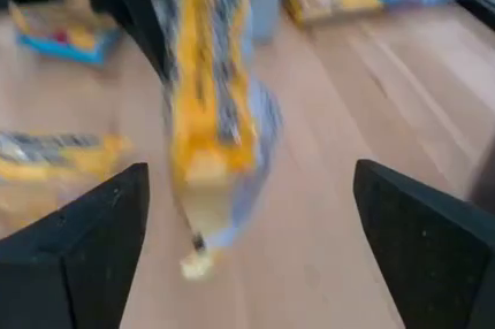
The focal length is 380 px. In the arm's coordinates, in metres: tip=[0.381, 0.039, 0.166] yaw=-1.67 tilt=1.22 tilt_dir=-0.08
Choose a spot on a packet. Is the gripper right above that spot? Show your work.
Packet: at (208, 112)
Going straight down, the gripper lands: below the image
Gap right in the image ~ -0.013 m
Gap up in the image ~ 0.035 m
Image right, in the arm's axes = (cos(yaw), sin(yaw)) = (cos(-1.67), sin(-1.67)) = (-0.099, -0.995)
Image up, in the arm's axes = (-sin(yaw), cos(yaw)) = (0.995, -0.099)
Move = gap right * image right + gap up * image up = -0.013 * (-0.099, -0.995) + 0.035 * (0.995, -0.099) = (0.036, 0.009) m
Goal = tip + move = (0.381, 0.039) + (0.036, 0.009) = (0.417, 0.048) m
Distance to move = sqrt(0.036**2 + 0.009**2) = 0.037 m
Lined up (within 0.02 m)? 0.037 >= 0.02, so no
